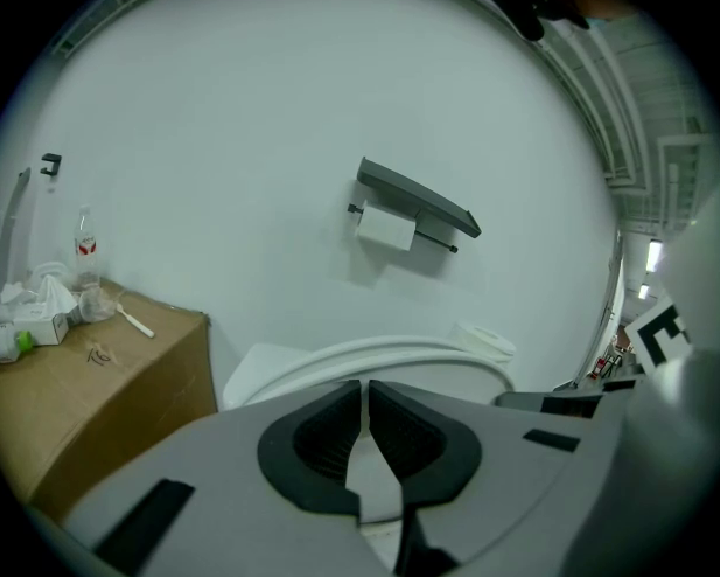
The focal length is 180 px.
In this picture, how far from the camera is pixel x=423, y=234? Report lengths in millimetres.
385 millimetres
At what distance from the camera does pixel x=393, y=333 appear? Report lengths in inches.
18.0 inches
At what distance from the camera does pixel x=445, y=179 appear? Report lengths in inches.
14.8 inches
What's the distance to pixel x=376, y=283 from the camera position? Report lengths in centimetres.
41.6 centimetres
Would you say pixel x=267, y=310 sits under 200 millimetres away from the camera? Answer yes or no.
no
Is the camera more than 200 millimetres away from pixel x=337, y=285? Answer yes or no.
yes
